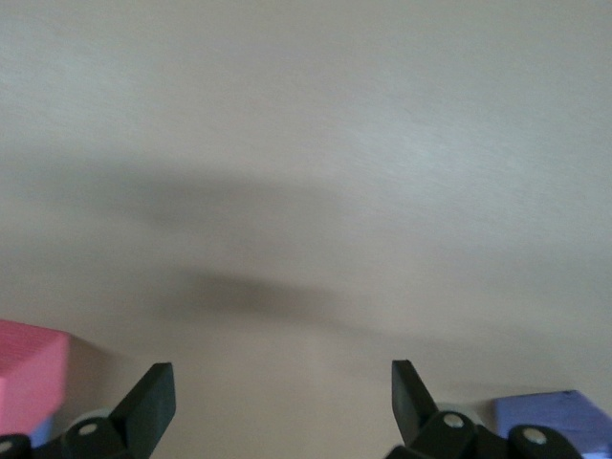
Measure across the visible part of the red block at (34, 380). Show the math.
Real size ~ 6.8 cm
Edges: (34, 326), (34, 427)
Apparent size = 427 - 326 = 101 px
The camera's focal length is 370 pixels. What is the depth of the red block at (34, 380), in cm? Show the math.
Distance from the camera = focal length * real size / apparent size = 370 * 6.8 / 101 = 24.9 cm
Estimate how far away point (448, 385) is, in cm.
27.7
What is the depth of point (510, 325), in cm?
27.0
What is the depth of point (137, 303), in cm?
26.5
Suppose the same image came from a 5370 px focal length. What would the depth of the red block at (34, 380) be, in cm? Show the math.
Distance from the camera = focal length * real size / apparent size = 5370 * 6.8 / 101 = 361.5 cm
